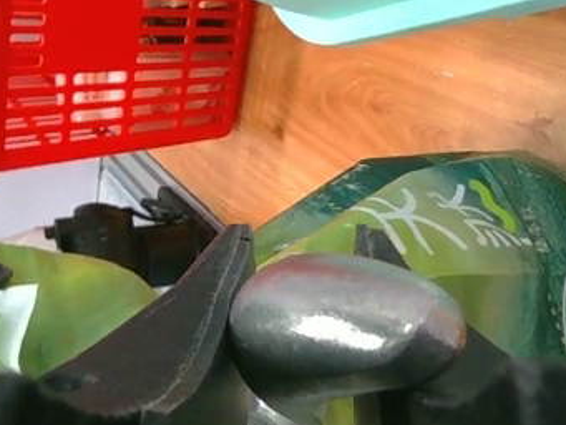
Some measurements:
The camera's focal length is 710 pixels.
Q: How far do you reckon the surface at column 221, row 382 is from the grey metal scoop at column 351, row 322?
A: About 25 mm.
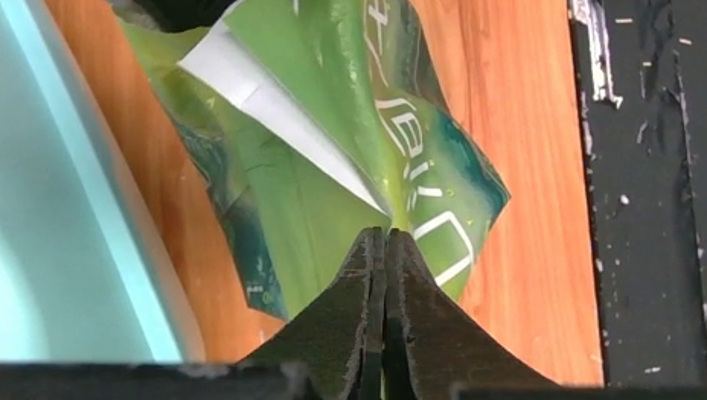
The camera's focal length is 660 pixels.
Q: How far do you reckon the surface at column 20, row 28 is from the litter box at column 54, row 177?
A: About 87 mm.
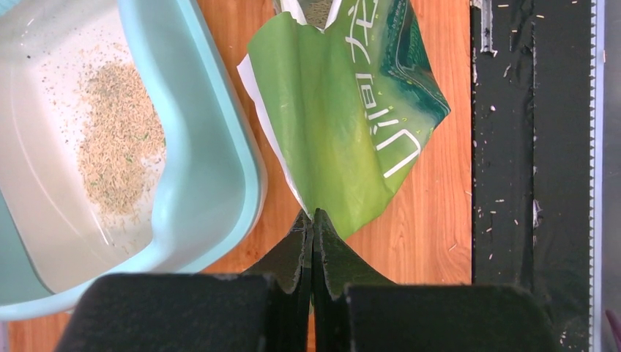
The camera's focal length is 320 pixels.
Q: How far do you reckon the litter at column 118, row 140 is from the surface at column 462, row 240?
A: About 482 mm.
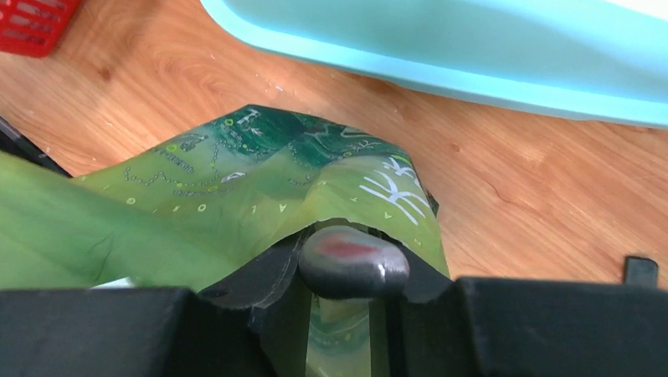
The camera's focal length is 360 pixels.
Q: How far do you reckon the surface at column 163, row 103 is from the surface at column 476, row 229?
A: About 337 mm.
